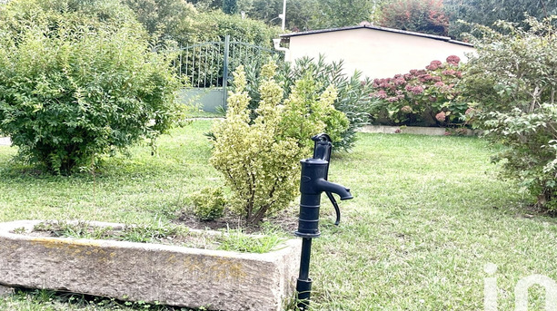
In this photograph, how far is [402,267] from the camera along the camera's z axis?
4.36m

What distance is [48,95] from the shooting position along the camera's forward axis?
684 centimetres

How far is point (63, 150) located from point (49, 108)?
658 mm

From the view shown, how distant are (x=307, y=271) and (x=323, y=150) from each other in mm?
734

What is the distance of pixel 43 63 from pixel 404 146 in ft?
26.1

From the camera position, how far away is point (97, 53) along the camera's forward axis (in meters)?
7.35

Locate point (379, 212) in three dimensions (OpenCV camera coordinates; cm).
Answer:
(104, 59, 621)

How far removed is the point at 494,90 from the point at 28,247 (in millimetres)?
5187

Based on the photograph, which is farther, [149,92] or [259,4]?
[259,4]

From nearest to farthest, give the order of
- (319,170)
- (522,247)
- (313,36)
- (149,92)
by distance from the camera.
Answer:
(319,170), (522,247), (149,92), (313,36)

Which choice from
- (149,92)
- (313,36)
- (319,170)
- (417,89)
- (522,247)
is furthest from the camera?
(313,36)

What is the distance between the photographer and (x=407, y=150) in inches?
471

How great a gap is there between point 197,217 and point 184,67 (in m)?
14.6

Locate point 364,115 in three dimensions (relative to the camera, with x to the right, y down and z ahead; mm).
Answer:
(1620, -750, 11270)

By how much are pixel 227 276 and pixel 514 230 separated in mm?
3415

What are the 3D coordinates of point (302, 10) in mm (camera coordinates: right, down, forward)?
(1758, -10865, 44819)

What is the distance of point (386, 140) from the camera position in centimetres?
1377

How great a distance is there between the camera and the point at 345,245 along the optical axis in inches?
192

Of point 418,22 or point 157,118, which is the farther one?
point 418,22

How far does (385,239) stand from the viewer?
5.15 m

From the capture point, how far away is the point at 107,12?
21560mm

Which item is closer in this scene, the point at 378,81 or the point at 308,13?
the point at 378,81

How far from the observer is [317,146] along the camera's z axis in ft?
11.8
